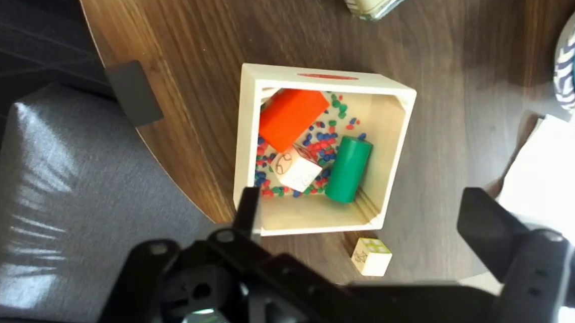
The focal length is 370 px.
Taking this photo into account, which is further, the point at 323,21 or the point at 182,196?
the point at 182,196

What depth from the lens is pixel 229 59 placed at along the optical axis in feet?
1.003

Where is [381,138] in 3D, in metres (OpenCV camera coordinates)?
(0.087, -0.022, 0.342)

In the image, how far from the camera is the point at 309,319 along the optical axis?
3.01 inches

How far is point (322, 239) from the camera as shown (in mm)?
420

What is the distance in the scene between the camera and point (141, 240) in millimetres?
1055

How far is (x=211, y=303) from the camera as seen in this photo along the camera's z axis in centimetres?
11.6

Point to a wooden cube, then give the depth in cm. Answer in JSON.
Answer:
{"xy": [299, 170], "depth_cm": 33.0}

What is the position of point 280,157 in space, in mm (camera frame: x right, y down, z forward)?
(-6, -3, 338)

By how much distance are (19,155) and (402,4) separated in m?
0.964

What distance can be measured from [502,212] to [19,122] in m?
1.061

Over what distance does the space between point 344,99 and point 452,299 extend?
0.894 ft

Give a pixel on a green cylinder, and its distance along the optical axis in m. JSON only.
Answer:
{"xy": [349, 170], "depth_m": 0.351}

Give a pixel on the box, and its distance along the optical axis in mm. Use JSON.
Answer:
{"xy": [391, 154], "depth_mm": 328}

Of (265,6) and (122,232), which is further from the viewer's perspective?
(122,232)

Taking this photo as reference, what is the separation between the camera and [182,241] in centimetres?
109.1

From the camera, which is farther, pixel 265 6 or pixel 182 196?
pixel 182 196

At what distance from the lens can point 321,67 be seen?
0.329 metres

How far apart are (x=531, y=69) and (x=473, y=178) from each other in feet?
0.433

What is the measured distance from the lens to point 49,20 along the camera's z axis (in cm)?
112.7

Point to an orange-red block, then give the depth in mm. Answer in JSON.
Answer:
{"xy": [293, 117], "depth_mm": 305}
